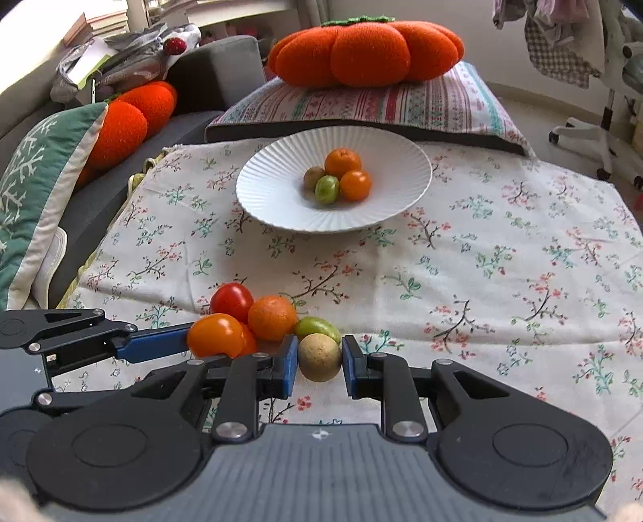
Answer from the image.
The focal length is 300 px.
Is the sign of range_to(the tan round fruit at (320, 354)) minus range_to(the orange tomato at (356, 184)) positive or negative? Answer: Negative
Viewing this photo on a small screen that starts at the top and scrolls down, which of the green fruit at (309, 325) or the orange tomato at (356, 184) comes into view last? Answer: The green fruit
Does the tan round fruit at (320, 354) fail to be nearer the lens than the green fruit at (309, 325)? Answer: No
